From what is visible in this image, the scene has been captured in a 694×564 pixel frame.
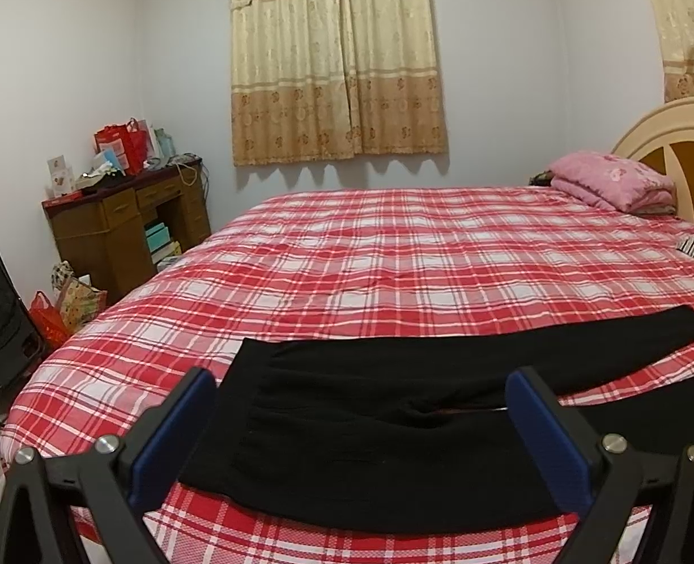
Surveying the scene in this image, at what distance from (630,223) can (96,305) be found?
8.329ft

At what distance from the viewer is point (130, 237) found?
68.76 inches

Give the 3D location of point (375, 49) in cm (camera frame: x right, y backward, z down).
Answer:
(18.7, -198.7, -158.9)

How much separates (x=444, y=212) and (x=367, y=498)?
1064 mm

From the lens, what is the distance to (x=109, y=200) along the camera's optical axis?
154.8cm

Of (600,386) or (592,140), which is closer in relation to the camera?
(600,386)

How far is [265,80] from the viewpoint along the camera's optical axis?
7.103ft

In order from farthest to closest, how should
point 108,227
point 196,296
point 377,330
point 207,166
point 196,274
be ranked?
point 207,166 > point 108,227 > point 196,274 > point 196,296 > point 377,330

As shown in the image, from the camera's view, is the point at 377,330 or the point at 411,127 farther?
the point at 411,127

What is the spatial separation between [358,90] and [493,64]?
3.283 feet

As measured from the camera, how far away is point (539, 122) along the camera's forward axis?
205.2 cm

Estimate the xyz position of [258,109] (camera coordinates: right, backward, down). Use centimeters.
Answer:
(-66.4, -226.4, -126.1)

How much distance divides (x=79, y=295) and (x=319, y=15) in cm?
238.1

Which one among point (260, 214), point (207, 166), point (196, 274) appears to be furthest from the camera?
point (207, 166)

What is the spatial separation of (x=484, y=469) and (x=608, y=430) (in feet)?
0.52

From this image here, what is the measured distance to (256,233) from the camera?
1.07 m

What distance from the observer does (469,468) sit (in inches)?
11.89

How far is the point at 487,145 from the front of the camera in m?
2.21

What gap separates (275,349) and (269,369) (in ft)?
0.15

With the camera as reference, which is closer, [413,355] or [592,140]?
[413,355]

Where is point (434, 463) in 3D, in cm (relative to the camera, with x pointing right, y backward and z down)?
(8.8, -31.4, 18.8)

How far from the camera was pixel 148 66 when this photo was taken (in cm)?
222.0

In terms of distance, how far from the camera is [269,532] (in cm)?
26.4
